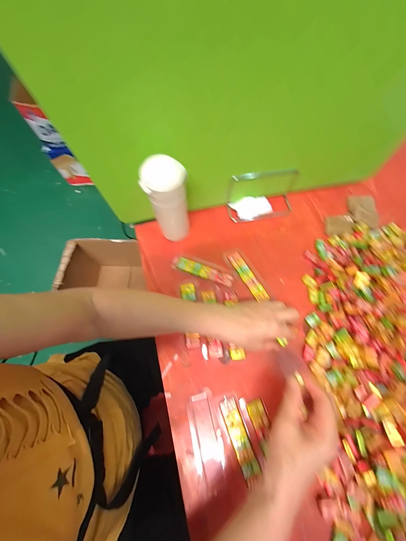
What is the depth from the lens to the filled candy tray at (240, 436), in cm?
33.0
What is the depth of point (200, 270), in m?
0.43
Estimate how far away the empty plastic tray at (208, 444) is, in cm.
33.3
